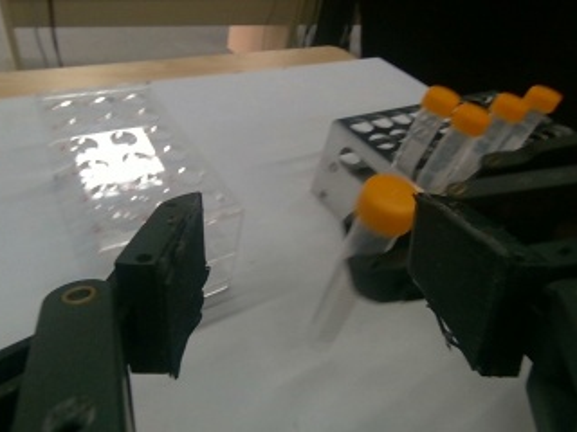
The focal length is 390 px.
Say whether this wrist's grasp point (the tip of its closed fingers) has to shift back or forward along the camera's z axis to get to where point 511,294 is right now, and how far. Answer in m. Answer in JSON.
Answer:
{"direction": "back", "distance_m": 0.039}

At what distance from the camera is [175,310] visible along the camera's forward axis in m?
0.08

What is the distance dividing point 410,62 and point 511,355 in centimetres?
141.5

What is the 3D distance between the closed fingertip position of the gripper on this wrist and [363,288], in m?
0.04

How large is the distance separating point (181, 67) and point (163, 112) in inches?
11.64

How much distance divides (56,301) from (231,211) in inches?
5.89

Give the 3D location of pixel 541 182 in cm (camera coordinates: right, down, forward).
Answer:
(9.1, -1.2, 14.6)

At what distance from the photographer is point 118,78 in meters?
0.47

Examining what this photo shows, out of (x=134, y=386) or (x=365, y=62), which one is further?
(x=365, y=62)

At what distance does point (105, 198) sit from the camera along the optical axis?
20.0cm

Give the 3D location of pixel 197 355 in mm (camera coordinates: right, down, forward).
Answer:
(-52, 80, 222)

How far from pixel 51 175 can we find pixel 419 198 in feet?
0.97

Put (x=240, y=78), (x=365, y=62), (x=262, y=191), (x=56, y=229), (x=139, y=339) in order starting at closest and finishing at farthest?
(x=139, y=339), (x=56, y=229), (x=262, y=191), (x=240, y=78), (x=365, y=62)

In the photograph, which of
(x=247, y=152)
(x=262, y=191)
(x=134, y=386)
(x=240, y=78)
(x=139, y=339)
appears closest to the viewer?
(x=139, y=339)

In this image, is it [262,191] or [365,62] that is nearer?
[262,191]

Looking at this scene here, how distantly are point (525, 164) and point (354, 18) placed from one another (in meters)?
1.56

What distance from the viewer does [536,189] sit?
14.4cm

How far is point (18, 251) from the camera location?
0.806ft

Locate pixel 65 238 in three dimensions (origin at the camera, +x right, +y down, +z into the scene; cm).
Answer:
(-15.4, 1.6, 26.1)

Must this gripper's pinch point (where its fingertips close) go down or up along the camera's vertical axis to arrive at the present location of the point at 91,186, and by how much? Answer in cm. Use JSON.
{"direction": "up", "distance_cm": 2.2}

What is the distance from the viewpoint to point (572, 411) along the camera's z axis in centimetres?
6.5

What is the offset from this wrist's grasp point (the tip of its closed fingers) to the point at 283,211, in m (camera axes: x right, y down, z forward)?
(-0.009, -0.010, 0.217)

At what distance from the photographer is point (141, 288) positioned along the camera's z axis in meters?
0.07

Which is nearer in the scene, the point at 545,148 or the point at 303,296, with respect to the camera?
the point at 545,148

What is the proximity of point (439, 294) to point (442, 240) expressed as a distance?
1.3 cm

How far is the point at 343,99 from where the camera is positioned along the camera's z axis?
513mm

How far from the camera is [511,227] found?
0.15 meters
